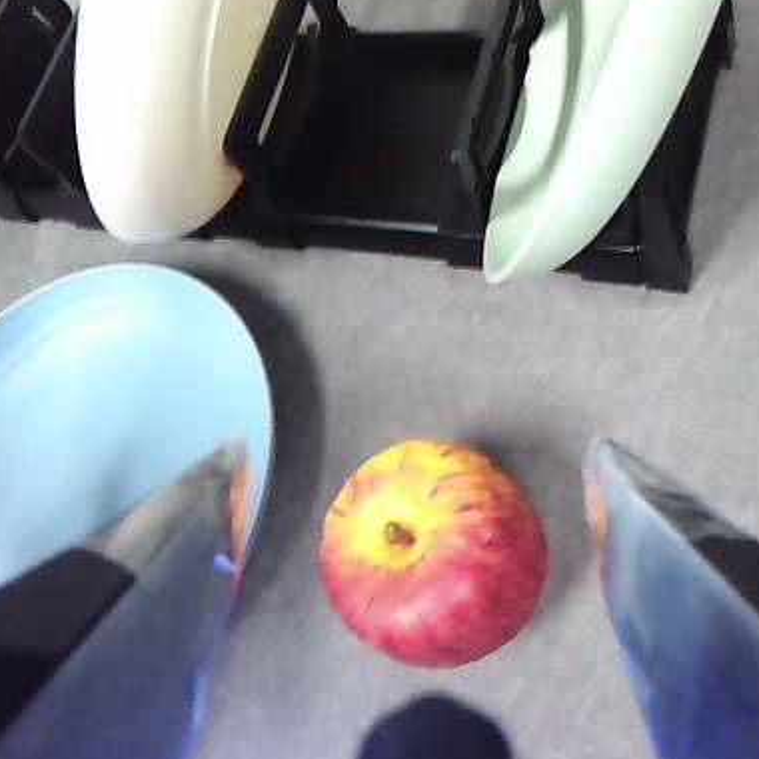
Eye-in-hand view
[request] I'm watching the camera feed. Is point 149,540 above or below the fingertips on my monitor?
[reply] below
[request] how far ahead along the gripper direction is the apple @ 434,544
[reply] 11.2 centimetres
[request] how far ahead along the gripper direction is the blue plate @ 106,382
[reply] 27.1 centimetres
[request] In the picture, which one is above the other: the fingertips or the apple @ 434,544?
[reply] the fingertips
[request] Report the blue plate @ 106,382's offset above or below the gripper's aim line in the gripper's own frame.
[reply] 12.5 centimetres down
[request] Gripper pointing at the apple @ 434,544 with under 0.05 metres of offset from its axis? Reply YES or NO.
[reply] NO
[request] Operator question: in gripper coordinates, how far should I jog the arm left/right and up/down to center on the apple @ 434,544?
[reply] 0.4 centimetres to the right; 9.9 centimetres down
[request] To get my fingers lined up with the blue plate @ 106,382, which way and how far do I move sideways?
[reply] 14.9 centimetres to the left
